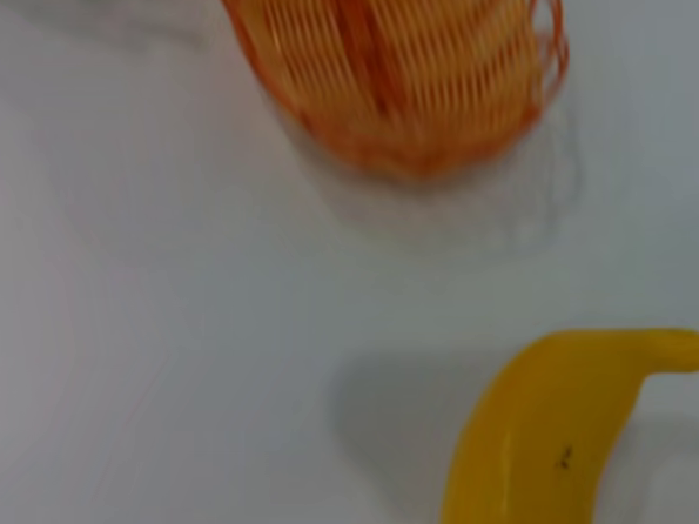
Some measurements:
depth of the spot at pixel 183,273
roughly 0.26 meters
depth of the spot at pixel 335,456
roughly 0.24 meters
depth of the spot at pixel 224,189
roughly 0.27 meters
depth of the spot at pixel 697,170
roughly 0.31 meters
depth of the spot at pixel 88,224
roughly 0.26 meters
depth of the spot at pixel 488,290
roughly 0.27 meters
